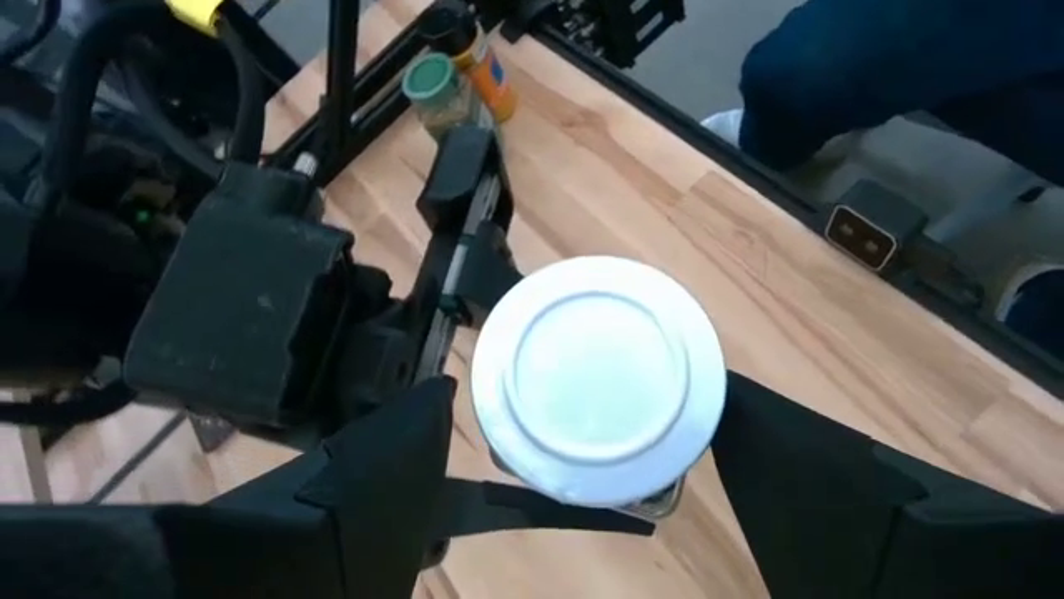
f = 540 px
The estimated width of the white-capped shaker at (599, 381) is 4.4cm.
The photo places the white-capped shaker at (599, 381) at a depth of 9.1cm.
